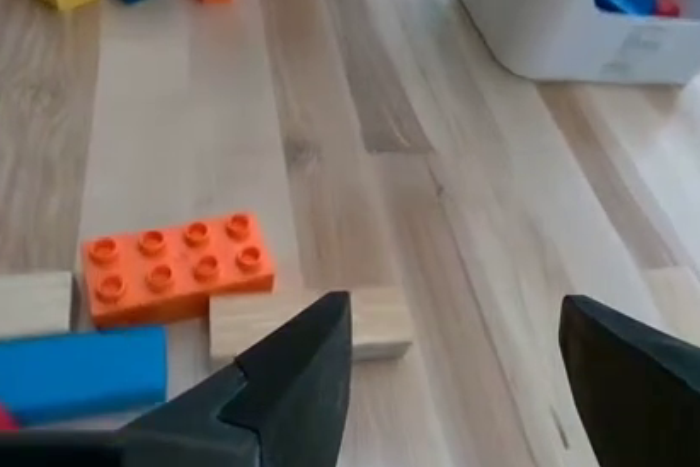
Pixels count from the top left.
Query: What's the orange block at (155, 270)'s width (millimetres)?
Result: 35 mm.
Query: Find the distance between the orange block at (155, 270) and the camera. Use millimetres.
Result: 197 mm.
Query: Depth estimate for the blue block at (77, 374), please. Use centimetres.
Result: 17.5 cm.
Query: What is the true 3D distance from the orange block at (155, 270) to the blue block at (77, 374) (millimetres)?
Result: 41 mm.
